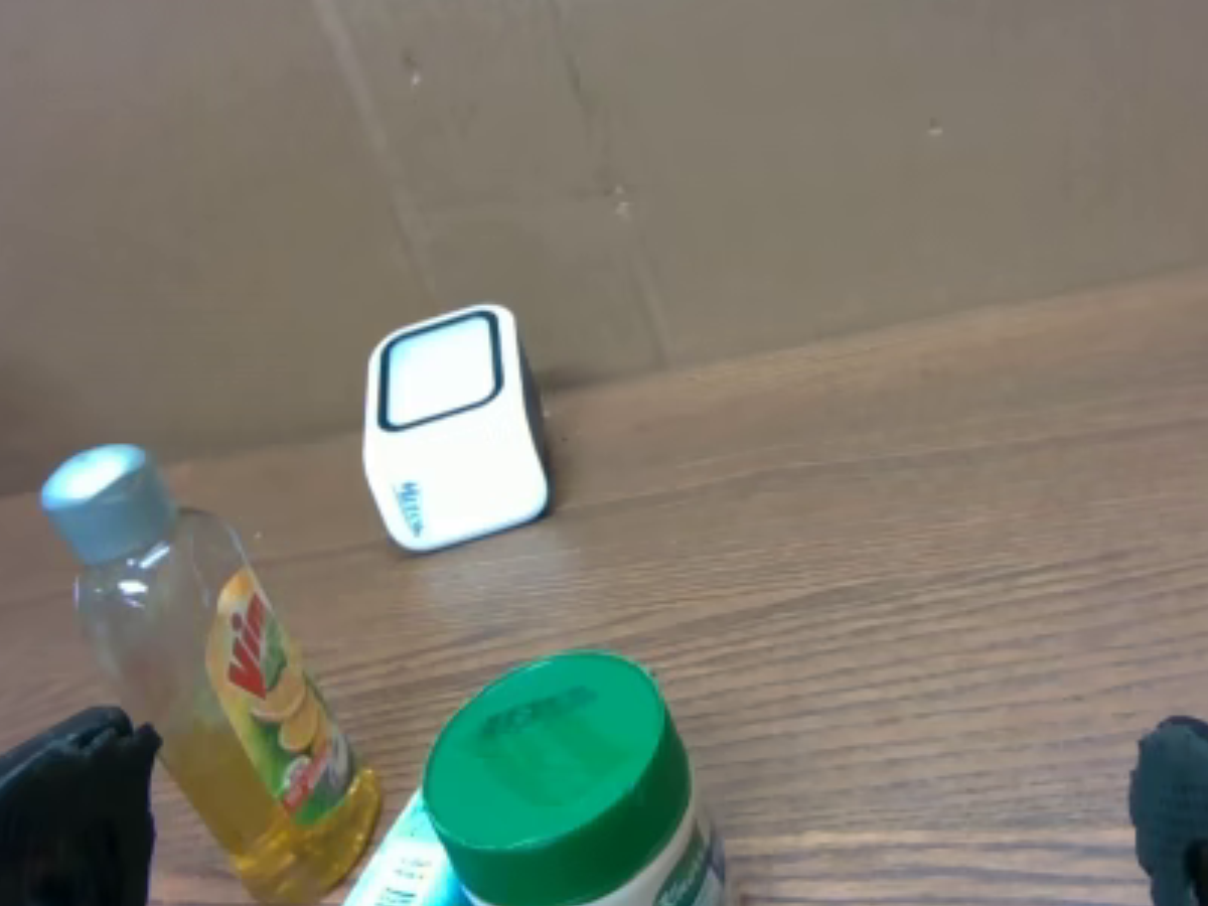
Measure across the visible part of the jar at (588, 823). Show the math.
Actual size: about 6.1 cm
Endpoints: (456, 876), (692, 783)
Size in the image = sqrt((692 - 456)^2 + (876 - 783)^2) = 254 px
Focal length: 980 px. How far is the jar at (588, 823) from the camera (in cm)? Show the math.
Depth = focal length * actual size / size in the image = 980 * 6.1 / 254 = 23.5 cm
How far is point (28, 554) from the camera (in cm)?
68.8
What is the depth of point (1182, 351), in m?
0.495
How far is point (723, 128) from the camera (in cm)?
58.3
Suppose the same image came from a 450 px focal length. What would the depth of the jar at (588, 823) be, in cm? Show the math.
Depth = focal length * actual size / size in the image = 450 * 6.1 / 254 = 10.8 cm
